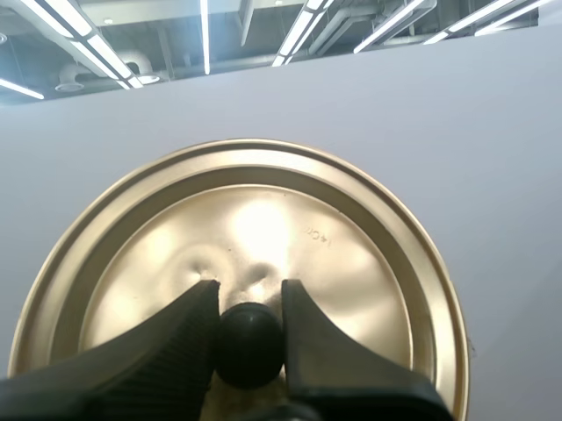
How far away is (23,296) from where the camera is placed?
0.360m

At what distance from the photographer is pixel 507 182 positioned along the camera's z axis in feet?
1.526

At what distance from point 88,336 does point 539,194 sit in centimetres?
55.8

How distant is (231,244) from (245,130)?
10.31 inches

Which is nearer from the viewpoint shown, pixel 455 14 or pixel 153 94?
pixel 153 94

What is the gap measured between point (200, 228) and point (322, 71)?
1.031ft

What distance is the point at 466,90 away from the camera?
44.1cm

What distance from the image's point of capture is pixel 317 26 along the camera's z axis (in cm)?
336.3

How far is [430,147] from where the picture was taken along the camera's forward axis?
43.7 cm

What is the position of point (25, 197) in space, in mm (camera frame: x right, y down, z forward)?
(-272, -12, 351)

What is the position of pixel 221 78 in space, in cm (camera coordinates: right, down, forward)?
(-7.4, -14.7, 38.1)

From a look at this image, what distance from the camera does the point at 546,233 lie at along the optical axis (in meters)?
0.487

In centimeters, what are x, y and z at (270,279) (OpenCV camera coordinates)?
(-0.7, 3.0, 14.8)

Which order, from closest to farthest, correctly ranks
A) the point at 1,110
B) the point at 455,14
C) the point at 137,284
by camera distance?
1. the point at 137,284
2. the point at 1,110
3. the point at 455,14

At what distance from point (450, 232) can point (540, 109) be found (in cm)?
21.3

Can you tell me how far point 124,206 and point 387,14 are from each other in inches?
161.13

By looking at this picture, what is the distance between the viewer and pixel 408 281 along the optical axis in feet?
0.488

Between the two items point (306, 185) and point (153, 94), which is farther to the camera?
point (153, 94)

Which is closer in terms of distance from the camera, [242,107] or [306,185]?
[306,185]

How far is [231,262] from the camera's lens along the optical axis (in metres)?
0.149

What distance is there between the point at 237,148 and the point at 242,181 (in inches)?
0.61

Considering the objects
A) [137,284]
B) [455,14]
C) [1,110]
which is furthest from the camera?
[455,14]

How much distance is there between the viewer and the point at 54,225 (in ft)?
1.178
